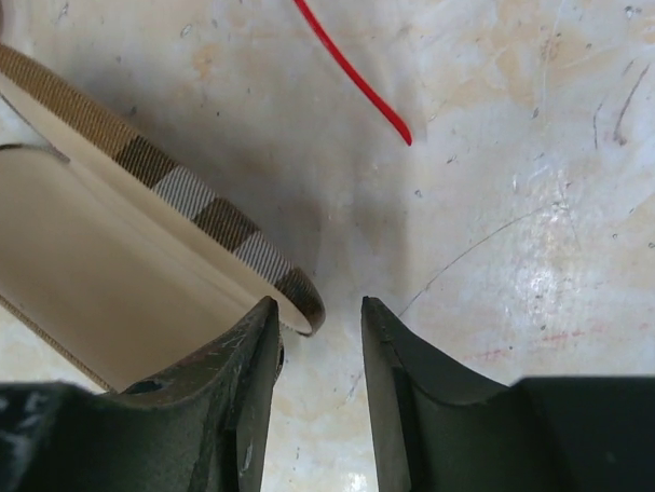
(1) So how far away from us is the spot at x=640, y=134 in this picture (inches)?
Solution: It's roughly 5.7in from the lens.
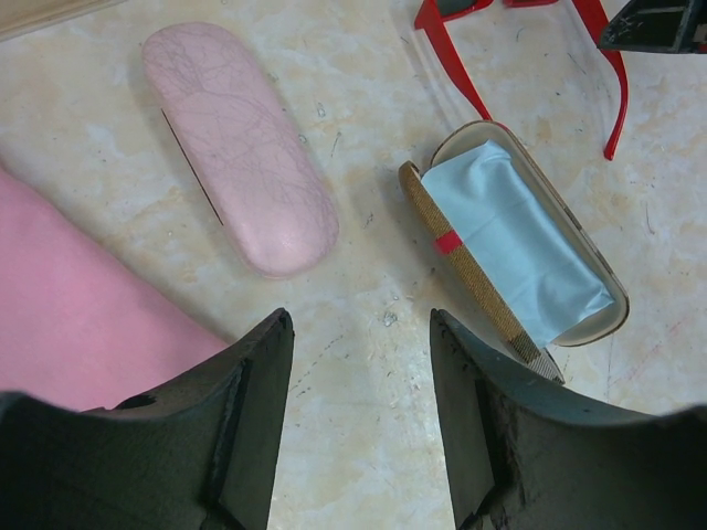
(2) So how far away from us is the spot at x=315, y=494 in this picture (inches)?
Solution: It's roughly 9.5in from the lens.
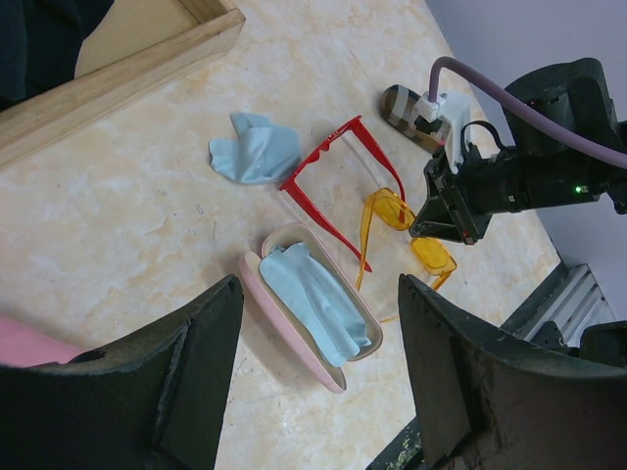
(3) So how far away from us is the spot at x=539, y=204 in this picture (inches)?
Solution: It's roughly 13.8in from the lens.
